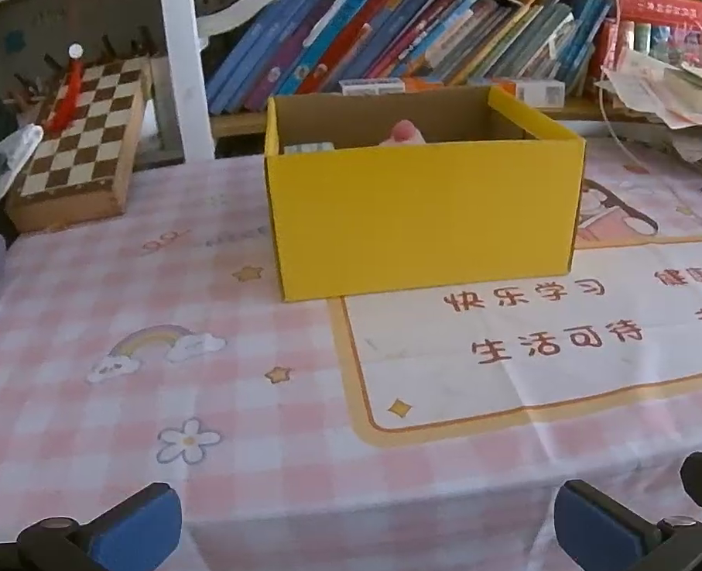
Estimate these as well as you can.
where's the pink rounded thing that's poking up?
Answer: it's in the yellow box, sticking up just above the front edge.
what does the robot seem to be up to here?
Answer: it seems to be getting ready to take something out of a container or put something into it, though the gripper isn't holding anything yet.
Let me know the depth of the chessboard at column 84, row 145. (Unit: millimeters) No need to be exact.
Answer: From where the picture was taken, the chessboard at column 84, row 145 is about 639 millimetres away.
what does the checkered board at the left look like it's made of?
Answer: it looks like it's made of wood.
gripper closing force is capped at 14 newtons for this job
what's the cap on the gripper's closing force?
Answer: it's capped at 14 newtons.
